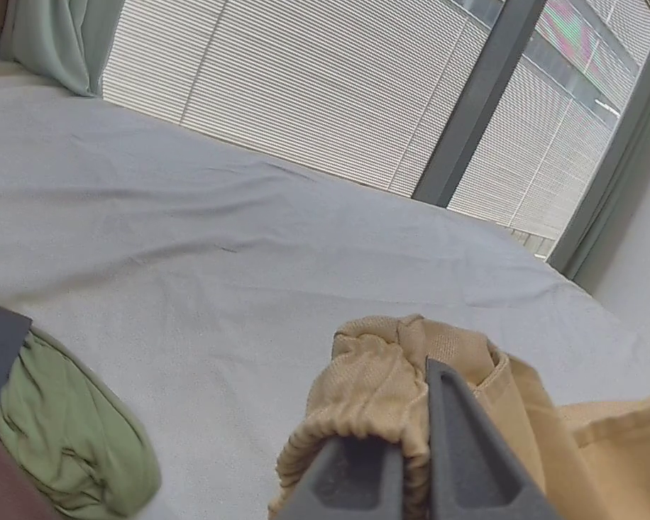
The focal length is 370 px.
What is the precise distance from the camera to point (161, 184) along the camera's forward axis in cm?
66.3

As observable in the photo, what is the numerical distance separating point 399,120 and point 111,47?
102.3 cm

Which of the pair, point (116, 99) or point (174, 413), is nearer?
point (174, 413)

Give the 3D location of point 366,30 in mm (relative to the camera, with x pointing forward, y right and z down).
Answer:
(1102, 117, -784)

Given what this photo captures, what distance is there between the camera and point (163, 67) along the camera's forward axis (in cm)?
98.5

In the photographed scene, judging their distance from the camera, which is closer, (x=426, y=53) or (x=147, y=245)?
(x=147, y=245)

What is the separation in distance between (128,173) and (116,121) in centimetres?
28.9

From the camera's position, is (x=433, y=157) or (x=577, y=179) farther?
(x=577, y=179)

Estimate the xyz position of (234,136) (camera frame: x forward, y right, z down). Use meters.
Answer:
(1.178, -0.311, -0.395)

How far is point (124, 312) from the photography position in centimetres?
39.1

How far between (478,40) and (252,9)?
92.4cm

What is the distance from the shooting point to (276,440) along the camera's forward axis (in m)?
0.340

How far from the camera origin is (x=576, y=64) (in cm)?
129.8

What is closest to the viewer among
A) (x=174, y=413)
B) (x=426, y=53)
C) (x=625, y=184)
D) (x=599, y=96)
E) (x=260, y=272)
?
(x=174, y=413)

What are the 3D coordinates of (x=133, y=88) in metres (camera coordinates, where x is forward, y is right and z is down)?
(0.986, -0.594, -0.475)

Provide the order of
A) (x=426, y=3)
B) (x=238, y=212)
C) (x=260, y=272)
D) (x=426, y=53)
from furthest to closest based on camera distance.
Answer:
(x=426, y=53), (x=426, y=3), (x=238, y=212), (x=260, y=272)

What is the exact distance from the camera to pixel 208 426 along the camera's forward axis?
33.0 centimetres

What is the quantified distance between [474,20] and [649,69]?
1.157 m

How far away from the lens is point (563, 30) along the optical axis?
1.185 m

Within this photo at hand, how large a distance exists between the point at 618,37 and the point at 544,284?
1.502 meters

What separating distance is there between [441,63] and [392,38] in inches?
9.94

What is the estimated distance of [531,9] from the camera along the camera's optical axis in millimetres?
1062

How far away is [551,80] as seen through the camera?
1.311 m
